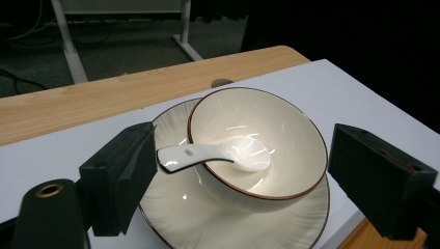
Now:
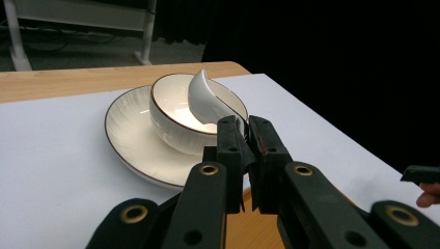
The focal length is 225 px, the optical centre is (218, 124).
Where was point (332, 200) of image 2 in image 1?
on the gripper
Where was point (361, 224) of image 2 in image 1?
on the gripper
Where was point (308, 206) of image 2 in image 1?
on the gripper
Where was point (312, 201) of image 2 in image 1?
on the gripper
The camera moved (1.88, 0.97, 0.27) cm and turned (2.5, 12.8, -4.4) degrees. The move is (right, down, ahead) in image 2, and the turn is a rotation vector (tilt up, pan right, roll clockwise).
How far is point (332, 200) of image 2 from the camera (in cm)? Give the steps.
Same point in image 1: it moves with the camera, so can't triangulate
Estimated depth ~ 5.8 cm
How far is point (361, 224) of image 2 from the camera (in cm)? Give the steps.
Same point in image 1: it moves with the camera, so can't triangulate
Estimated depth ~ 5.0 cm
